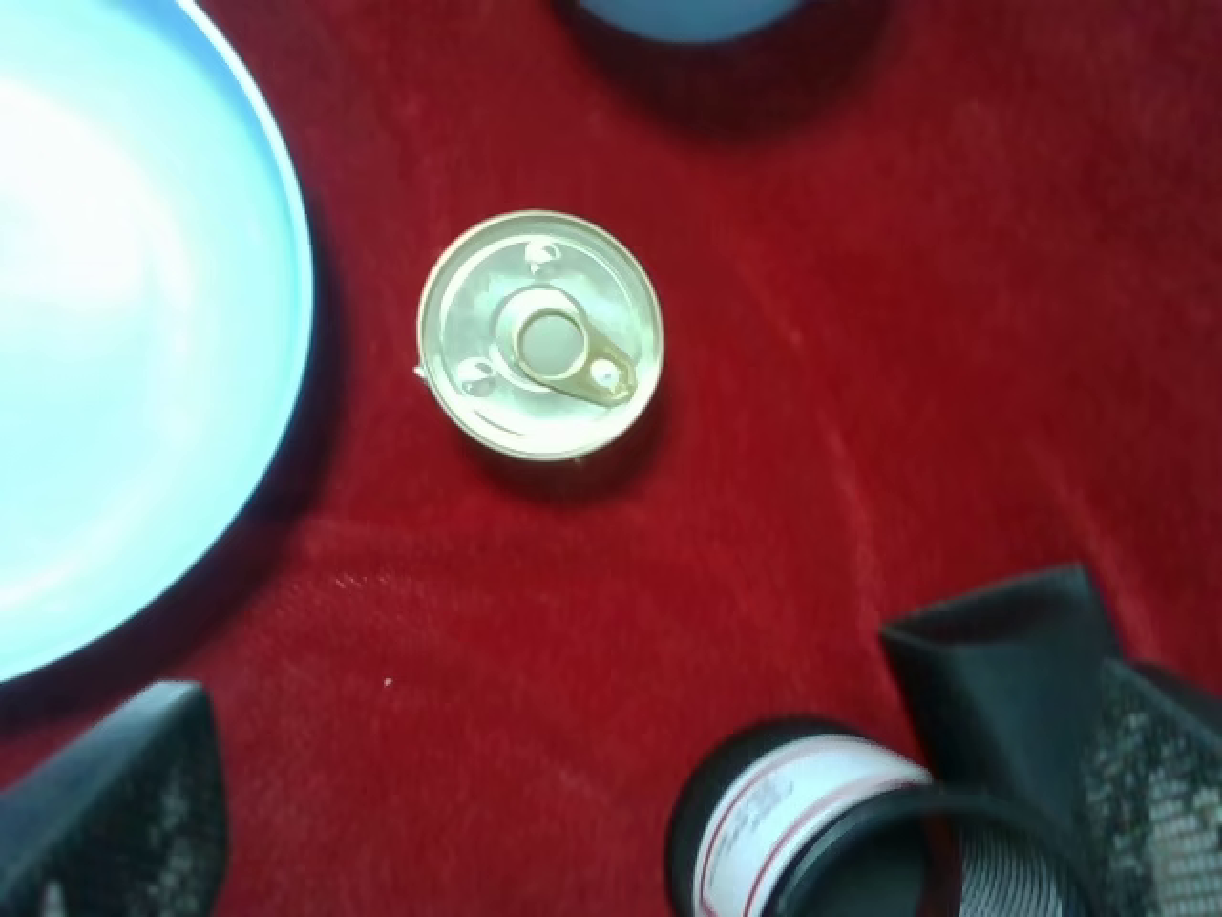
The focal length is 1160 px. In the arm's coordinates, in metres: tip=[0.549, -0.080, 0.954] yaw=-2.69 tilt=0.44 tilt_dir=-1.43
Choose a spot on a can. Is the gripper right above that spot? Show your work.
Can: pixel (541, 342)
Going straight down, the gripper lands at: (483, 581)
Offset right in the picture ≈ 0.012 m
Offset up in the picture ≈ 0.066 m
Picture right, in the arm's axes = (cos(yaw), sin(yaw)) = (cos(-2.69), sin(-2.69)) = (-0.900, -0.436)
Picture up, in the arm's axes = (-sin(yaw), cos(yaw)) = (0.436, -0.900)
Move = offset right · picture right + offset up · picture up = 0.012 · (-0.900, -0.436) + 0.066 · (0.436, -0.900) = (0.018, -0.065) m
New position = tip + move = (0.549, -0.080) + (0.018, -0.065) = (0.567, -0.145) m
Length of the move = √(0.018² + (-0.065)²) = 0.067 m
Lined up (within 0.02 m)? 0.067 ≥ 0.02, so no
